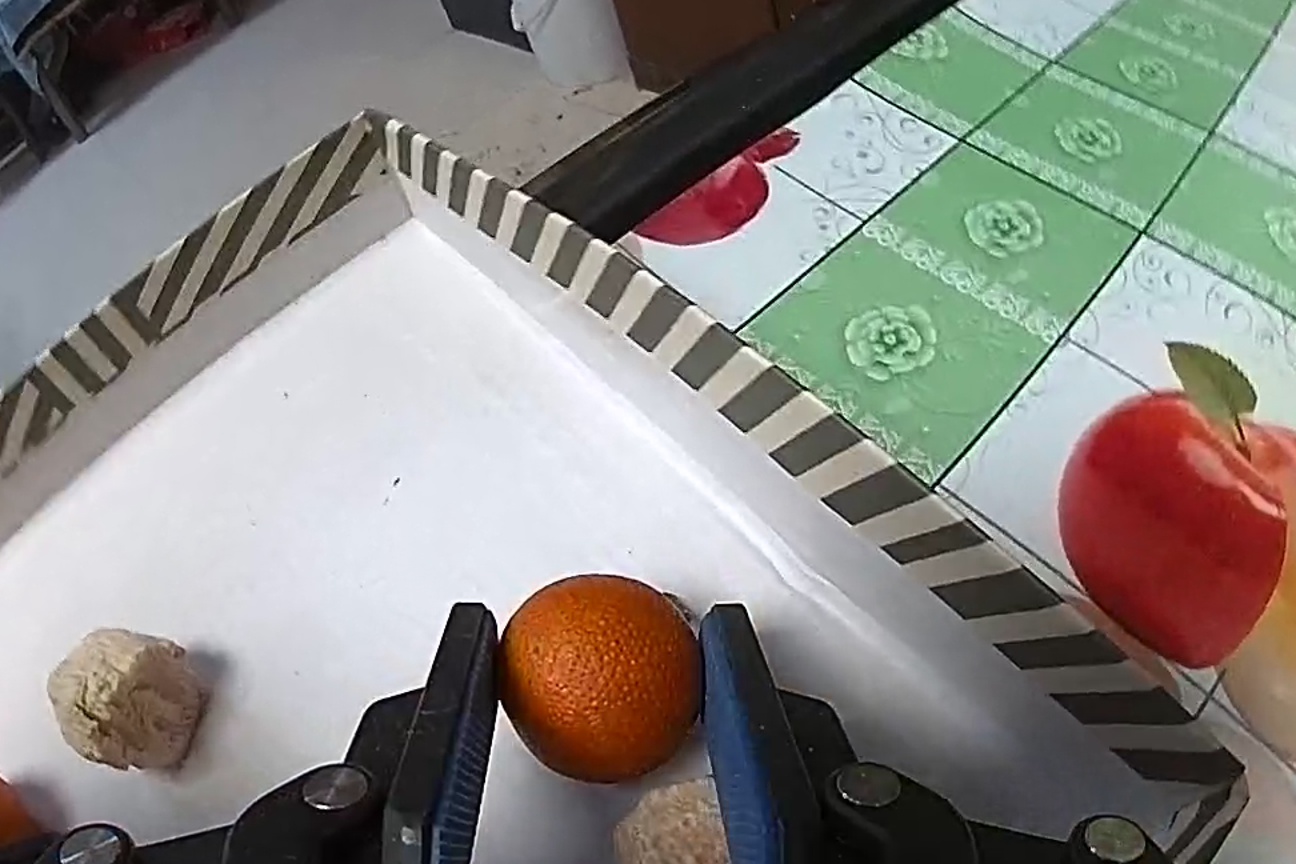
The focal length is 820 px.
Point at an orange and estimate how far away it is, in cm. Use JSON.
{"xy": [603, 671], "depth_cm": 10.8}
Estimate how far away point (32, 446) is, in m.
0.180
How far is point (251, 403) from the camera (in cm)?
19.5
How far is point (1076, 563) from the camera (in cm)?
13.0
